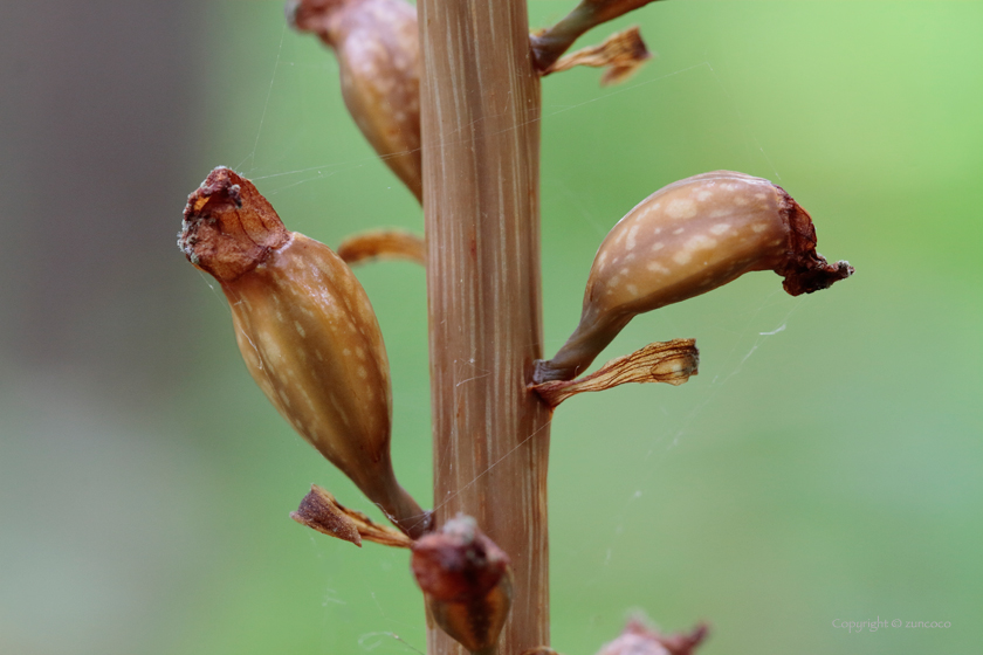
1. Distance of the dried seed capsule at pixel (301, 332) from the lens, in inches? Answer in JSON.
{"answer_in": 1.9}
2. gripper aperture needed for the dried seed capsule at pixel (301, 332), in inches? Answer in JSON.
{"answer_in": 0.2}
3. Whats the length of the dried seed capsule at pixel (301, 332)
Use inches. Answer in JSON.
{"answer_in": 0.6}
